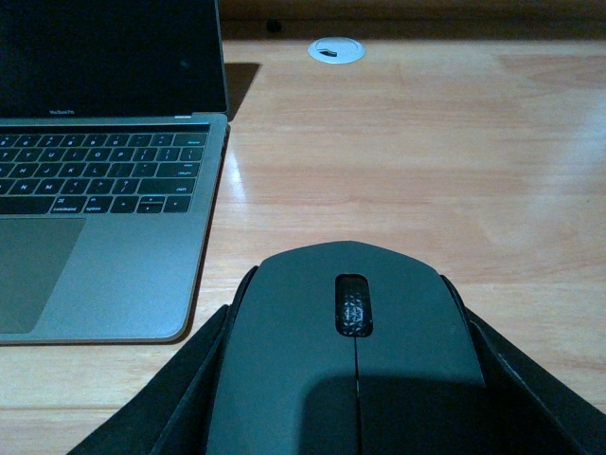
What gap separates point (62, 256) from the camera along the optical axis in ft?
0.788

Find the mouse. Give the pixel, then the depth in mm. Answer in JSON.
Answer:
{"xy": [311, 371], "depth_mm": 74}

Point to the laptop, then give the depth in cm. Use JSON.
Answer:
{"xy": [96, 189], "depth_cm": 27.8}

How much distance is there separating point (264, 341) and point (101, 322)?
0.560 ft

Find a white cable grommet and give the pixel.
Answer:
[336,51]

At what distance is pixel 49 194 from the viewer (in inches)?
10.84

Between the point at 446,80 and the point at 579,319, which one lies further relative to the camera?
the point at 446,80

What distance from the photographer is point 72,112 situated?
334 millimetres

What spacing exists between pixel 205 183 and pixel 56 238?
0.347ft

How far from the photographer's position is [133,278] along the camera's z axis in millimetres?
229

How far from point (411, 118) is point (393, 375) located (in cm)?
31.9

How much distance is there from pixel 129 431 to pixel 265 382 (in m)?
0.025

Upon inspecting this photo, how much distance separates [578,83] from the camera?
15.15 inches

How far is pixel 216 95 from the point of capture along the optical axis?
1.079 feet

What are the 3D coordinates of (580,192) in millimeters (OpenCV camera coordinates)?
(212, -30, 286)

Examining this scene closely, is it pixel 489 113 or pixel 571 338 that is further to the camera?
pixel 489 113

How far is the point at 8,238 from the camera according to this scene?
0.822 ft

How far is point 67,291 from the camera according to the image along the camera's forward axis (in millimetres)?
224

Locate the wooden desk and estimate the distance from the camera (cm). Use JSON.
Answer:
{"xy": [427, 189], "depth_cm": 29.1}

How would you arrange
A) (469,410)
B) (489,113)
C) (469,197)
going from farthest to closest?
(489,113) → (469,197) → (469,410)

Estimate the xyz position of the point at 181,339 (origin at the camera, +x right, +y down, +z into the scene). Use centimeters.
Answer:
(-6.9, 6.1, 21.2)
